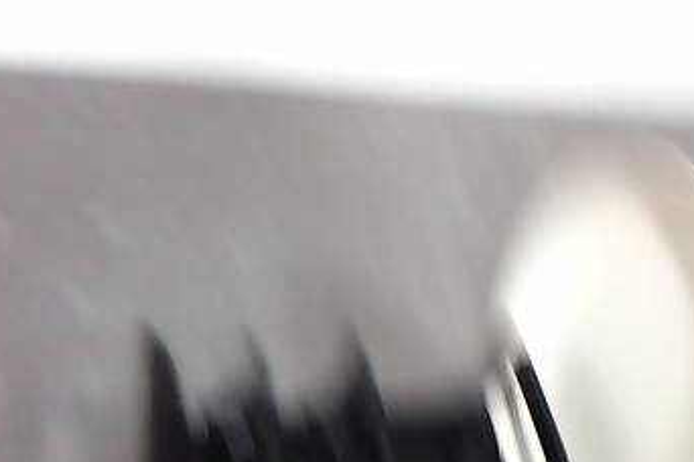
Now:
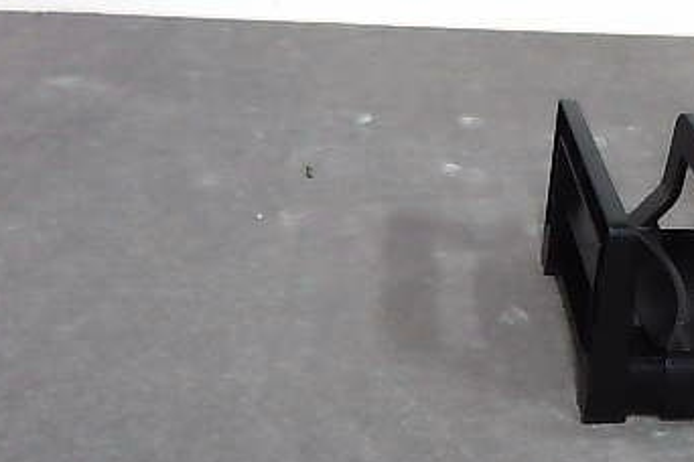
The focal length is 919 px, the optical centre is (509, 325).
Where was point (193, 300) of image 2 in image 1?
out of view
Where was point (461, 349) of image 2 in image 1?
out of view
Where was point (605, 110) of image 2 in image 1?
[250, 209]
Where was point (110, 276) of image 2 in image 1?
out of view
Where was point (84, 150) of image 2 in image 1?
out of view
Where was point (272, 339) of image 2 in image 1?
out of view
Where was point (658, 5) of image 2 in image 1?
[325, 59]
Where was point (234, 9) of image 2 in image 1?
out of view
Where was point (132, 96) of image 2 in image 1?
out of view
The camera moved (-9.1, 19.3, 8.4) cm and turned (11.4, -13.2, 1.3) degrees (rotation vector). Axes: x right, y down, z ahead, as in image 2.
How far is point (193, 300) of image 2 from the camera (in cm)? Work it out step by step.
Same point in image 1: out of view, so can't triangulate
Depth ≈ 37.8 cm
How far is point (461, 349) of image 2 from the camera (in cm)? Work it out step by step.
Same point in image 1: out of view, so can't triangulate
Depth ≈ 36.3 cm
